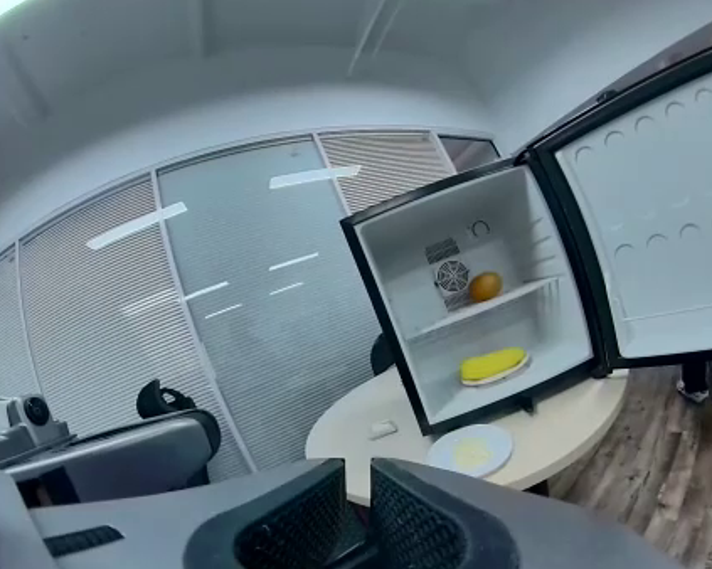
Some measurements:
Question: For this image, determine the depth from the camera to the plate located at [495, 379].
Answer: 0.47 meters

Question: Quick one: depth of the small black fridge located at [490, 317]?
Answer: 0.62 meters

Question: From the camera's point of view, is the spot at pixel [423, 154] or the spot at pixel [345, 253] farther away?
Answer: The spot at pixel [423, 154]

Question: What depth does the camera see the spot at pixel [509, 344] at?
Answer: 0.60 meters

